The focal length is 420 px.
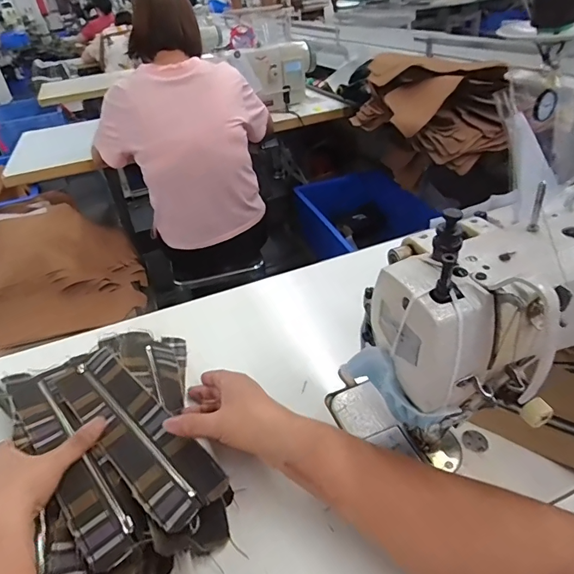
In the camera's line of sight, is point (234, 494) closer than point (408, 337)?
No

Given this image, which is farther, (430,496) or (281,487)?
(281,487)

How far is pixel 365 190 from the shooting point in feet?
5.095

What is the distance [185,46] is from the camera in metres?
1.050

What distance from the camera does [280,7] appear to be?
158.3cm

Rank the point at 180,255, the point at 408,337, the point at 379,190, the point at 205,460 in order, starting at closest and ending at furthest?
1. the point at 408,337
2. the point at 205,460
3. the point at 180,255
4. the point at 379,190

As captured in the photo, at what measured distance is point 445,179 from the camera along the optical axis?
1537 millimetres

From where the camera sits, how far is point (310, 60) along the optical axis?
4.781 feet

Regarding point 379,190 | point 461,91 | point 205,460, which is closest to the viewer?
point 205,460

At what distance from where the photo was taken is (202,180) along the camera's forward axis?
1.078m

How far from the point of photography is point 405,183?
121.0 centimetres

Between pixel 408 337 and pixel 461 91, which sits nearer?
pixel 408 337

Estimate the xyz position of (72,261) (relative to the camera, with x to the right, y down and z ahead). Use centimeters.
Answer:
(-57.9, -7.3, 109.6)

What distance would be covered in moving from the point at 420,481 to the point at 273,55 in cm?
151.6

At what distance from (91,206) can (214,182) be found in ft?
2.402

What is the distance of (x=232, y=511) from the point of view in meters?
0.396

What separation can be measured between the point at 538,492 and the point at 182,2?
1229mm

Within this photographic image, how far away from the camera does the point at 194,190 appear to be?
3.595ft

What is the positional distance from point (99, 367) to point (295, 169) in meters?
1.425

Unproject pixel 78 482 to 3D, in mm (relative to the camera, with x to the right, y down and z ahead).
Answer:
(-193, 178, 392)

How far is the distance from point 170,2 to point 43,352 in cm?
90.1

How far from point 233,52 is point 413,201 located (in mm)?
802

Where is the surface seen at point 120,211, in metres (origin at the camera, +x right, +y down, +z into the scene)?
(-0.682, -0.316, 1.658)
